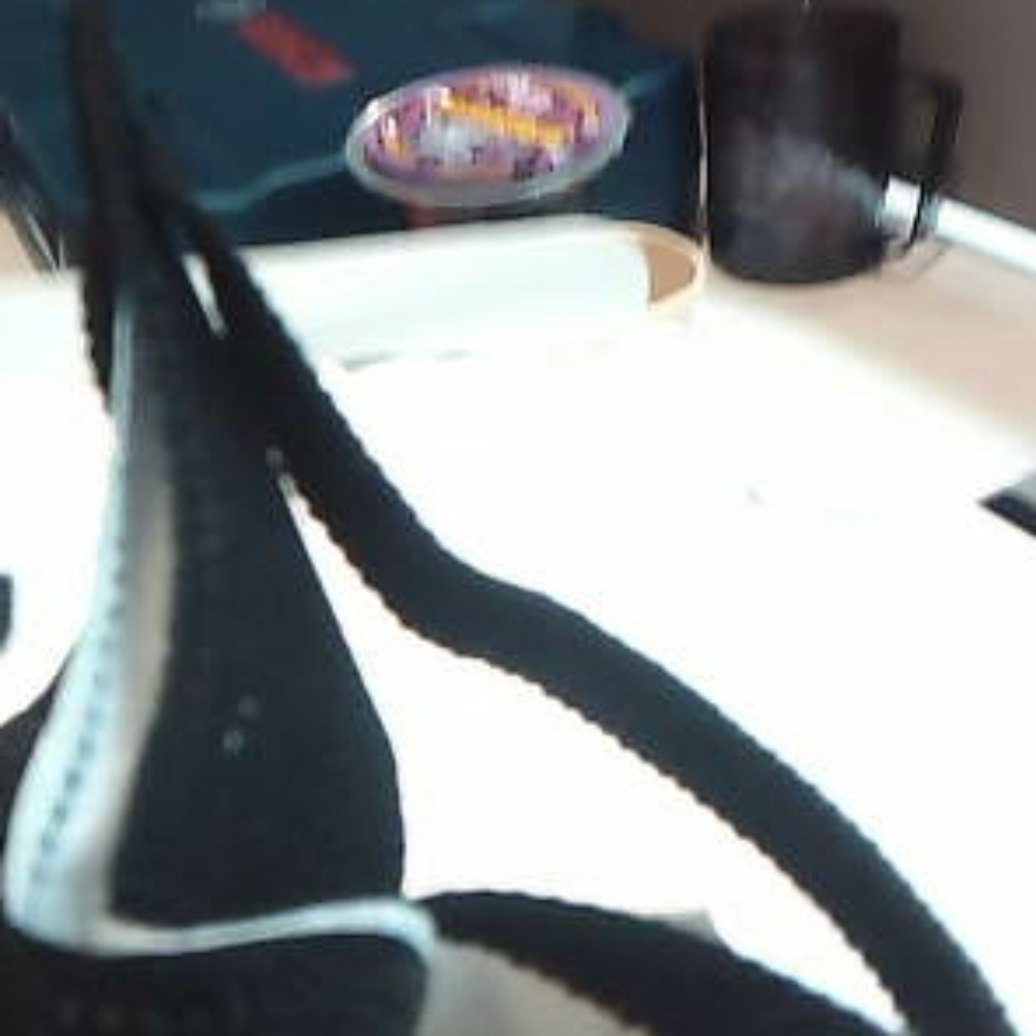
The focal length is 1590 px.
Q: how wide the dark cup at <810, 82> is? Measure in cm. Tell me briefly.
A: Approximately 9.6 centimetres.
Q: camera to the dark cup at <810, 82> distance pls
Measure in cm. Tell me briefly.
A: That's 63.7 centimetres.
